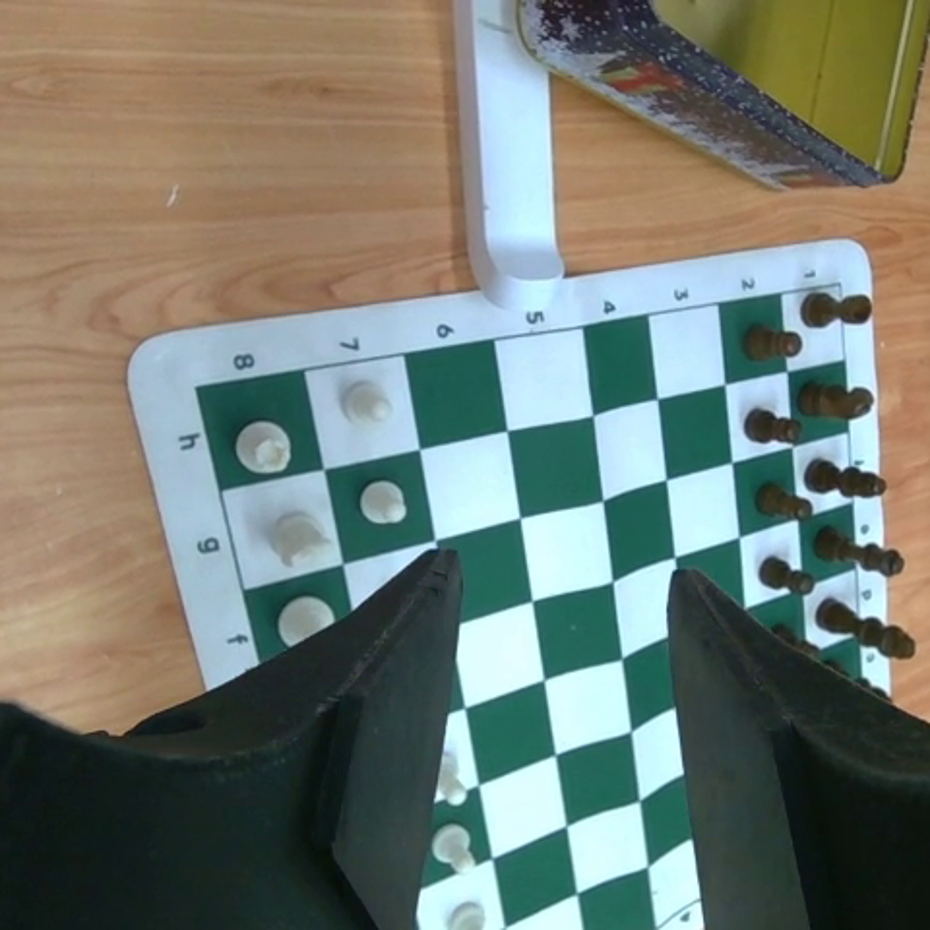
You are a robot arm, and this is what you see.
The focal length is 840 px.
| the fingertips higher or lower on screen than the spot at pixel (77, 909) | Higher. |
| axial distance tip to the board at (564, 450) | 152mm. |
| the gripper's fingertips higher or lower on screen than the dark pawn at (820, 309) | Lower. |
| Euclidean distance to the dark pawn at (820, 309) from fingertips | 291mm. |
